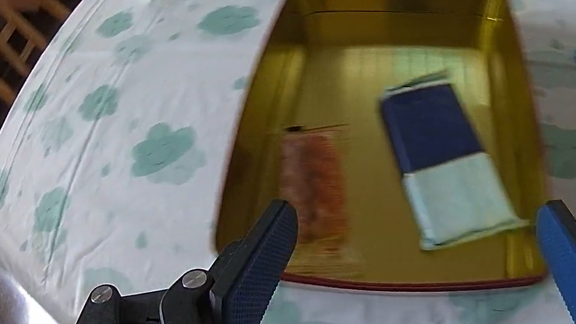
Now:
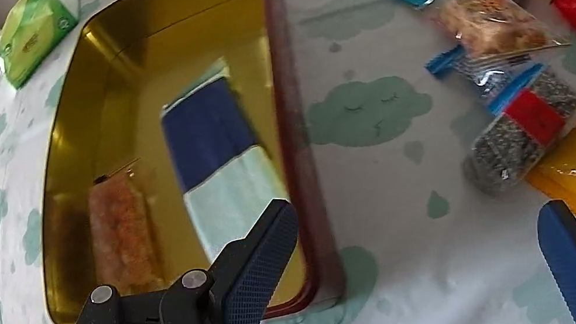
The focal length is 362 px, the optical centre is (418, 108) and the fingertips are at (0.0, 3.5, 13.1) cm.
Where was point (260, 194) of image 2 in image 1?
[490, 194]
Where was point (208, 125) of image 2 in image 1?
[437, 121]
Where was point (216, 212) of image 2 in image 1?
[444, 197]
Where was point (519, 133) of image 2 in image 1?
out of view
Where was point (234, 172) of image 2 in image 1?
[465, 169]
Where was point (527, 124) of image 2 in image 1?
out of view
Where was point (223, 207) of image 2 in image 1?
[453, 195]
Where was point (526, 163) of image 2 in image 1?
out of view
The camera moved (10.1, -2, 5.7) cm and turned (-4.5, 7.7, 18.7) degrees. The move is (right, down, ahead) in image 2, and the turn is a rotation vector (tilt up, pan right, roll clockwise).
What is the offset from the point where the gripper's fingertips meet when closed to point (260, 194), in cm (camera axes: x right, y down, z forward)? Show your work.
Match in image 1: (490, 194)
Lens distortion: too large to triangulate
Depth ≈ 15.9 cm
Right of the camera ≈ -7.6 cm
Down from the camera ≈ 4.2 cm
Offset = (right, down, depth) − fingertips = (-7.6, 4.2, 15.9) − (0.0, 3.5, 13.1) = (-7.6, 0.7, 2.8) cm
Would the fingertips close on that exact spot? no
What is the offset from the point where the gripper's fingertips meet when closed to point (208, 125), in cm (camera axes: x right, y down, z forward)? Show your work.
Match in image 1: (437, 121)
Lens distortion: too large to triangulate
Depth ≈ 17.9 cm
Right of the camera ≈ -11.8 cm
Down from the camera ≈ 1.0 cm
Offset = (right, down, depth) − fingertips = (-11.8, 1.0, 17.9) − (0.0, 3.5, 13.1) = (-11.8, -2.5, 4.8) cm
Would the fingertips close on that exact spot? no
